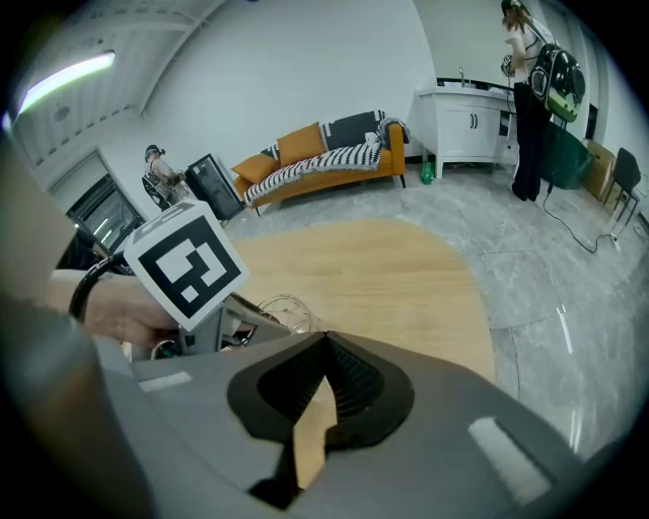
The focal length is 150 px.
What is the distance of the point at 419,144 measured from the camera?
1.266 m

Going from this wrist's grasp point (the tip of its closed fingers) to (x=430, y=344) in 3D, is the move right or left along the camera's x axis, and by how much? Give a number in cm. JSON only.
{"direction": "right", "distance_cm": 13.8}

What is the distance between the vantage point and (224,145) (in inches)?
63.85

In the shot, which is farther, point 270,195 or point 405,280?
point 270,195

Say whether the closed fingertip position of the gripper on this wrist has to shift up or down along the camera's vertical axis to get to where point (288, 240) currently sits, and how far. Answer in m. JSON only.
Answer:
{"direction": "up", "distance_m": 0.097}

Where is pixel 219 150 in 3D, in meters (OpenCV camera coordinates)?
(-1.539, -1.538, 1.679)

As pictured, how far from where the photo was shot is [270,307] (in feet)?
0.918

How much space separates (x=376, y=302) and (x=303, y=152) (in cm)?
167.1

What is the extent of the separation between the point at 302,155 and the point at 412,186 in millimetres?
1108

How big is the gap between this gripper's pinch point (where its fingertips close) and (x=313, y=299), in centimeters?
15.6

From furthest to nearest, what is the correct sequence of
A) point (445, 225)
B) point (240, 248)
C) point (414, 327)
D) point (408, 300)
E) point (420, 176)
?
point (420, 176), point (445, 225), point (240, 248), point (408, 300), point (414, 327)

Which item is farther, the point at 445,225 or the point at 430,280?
the point at 445,225

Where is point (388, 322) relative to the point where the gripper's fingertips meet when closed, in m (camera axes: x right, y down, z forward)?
(0.094, 0.039, 0.088)

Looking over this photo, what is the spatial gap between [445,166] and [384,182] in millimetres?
726

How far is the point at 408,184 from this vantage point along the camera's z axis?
3.888ft

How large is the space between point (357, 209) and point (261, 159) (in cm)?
127.0

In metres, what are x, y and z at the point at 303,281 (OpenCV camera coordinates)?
(-0.044, 0.048, 0.295)

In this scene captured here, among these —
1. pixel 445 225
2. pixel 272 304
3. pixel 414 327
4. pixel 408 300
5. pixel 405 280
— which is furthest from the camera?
pixel 445 225

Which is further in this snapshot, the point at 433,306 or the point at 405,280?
the point at 405,280

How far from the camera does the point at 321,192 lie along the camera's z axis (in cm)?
161.2

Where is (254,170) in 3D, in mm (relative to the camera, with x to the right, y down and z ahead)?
(-755, -902, 1392)

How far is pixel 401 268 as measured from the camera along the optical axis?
241 mm

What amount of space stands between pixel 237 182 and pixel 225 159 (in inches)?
35.89

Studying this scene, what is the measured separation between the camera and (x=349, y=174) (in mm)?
1140

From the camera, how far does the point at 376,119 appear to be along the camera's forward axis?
1147 millimetres

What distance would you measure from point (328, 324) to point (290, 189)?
1392 mm

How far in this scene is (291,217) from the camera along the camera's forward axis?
1.456 meters
